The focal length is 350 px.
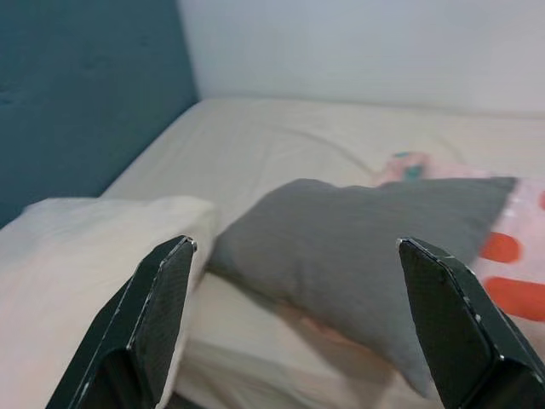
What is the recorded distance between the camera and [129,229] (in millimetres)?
483

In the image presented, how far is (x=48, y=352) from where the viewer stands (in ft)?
1.141

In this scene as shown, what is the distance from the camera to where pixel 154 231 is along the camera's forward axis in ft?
1.599

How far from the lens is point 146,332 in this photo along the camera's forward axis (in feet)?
0.238

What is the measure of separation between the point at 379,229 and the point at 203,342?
315 mm

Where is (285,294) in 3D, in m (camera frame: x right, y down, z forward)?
(0.016, 0.121, 0.464)

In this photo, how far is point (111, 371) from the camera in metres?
0.065

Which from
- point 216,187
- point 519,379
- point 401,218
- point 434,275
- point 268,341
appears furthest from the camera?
point 216,187

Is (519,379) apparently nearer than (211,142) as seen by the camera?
Yes

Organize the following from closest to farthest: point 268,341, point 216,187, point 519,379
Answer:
1. point 519,379
2. point 268,341
3. point 216,187

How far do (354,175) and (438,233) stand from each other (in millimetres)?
416

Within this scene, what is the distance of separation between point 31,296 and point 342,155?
2.221 feet

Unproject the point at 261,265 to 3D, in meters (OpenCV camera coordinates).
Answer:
(-0.018, 0.087, 0.492)

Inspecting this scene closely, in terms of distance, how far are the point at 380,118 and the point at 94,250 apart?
786 mm

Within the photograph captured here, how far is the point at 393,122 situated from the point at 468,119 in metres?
0.199

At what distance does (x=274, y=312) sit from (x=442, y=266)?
477 millimetres

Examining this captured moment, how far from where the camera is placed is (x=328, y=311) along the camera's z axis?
0.404m

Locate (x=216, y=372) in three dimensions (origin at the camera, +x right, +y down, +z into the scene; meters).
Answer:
(-0.088, 0.262, 0.535)

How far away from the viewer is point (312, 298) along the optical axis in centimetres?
42.3

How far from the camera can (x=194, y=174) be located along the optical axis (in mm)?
865

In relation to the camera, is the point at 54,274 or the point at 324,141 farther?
the point at 324,141

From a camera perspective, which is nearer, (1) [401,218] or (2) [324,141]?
(1) [401,218]

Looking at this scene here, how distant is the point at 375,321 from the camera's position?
0.356 m
